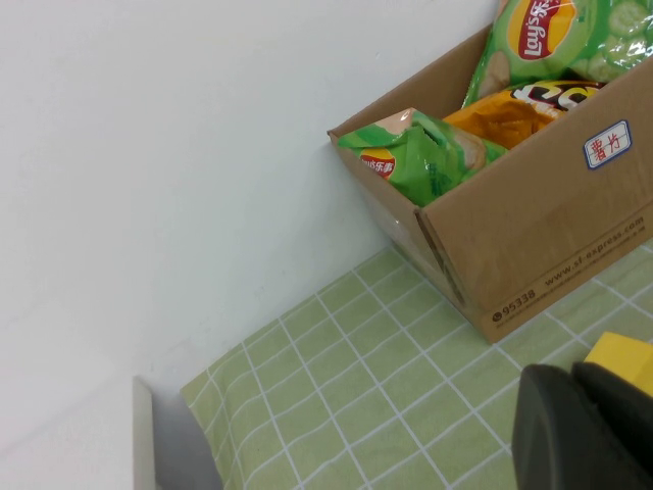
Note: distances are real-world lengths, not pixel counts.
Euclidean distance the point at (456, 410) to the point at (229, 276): 29 centimeters
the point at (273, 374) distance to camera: 63 centimeters
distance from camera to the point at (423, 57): 61 centimeters
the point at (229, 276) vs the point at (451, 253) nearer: The point at (451, 253)
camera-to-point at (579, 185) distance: 46 centimeters
